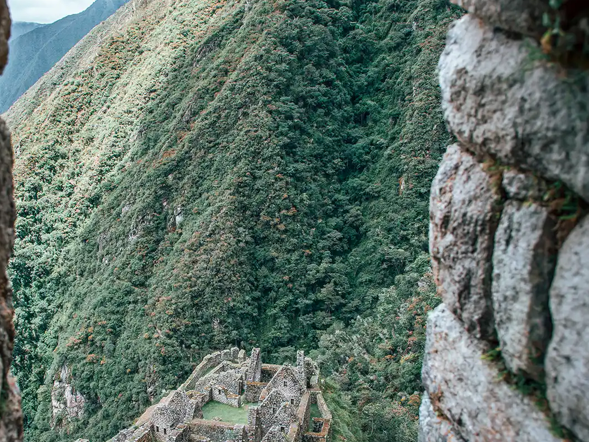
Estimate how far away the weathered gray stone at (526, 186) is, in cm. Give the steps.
Opposite edges: (501, 181), (546, 188)
True span ≈ 34.2 cm
Span in pixels = √((546 − 501)² + (188 − 181)²) = 46 px
Focal length ≈ 520 px
Depth = focal length × true span / span in pixels = 520 × 34.2 / 46 = 386.6 cm
